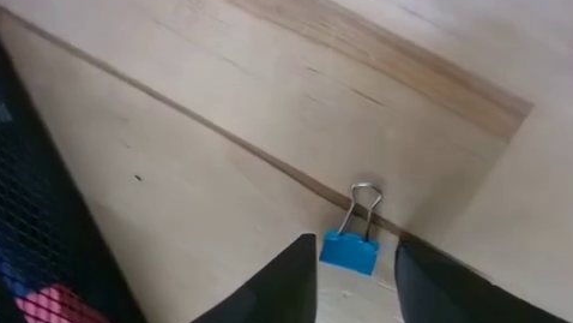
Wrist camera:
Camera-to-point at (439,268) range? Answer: 7.8 cm.
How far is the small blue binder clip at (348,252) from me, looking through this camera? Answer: 10.0 cm.
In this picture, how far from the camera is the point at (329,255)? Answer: 10.0 cm.
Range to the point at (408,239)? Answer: 9.8 cm.
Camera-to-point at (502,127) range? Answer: 8.4 cm.
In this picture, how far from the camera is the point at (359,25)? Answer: 8.8 cm.
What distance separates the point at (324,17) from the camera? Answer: 9.1 cm.
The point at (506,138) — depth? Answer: 8.5 cm.
